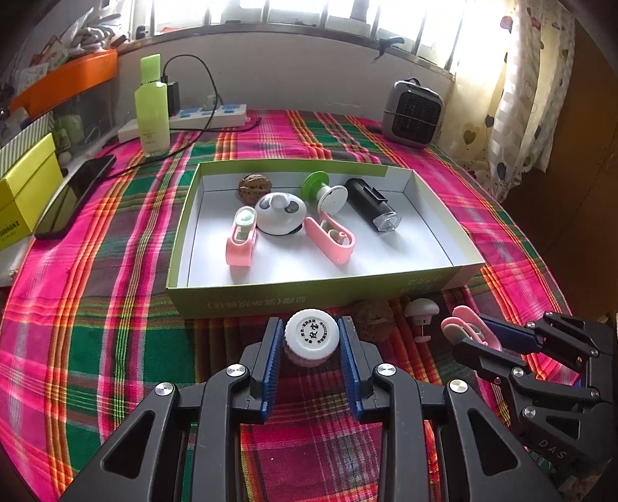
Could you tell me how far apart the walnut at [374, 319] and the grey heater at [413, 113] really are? Taking depth into account, the walnut at [374, 319] and the grey heater at [413, 113] are 422 mm apart.
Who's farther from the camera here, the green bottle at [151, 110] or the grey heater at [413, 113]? Of the green bottle at [151, 110] and the grey heater at [413, 113], the more remote from the camera is the grey heater.
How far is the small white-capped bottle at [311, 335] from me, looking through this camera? In this image, the depth of the small white-capped bottle at [311, 335] is roughly 109 mm.
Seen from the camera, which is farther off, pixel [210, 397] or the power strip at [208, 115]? Between pixel [210, 397] and the power strip at [208, 115], the greater distance from the camera belongs to the power strip at [208, 115].
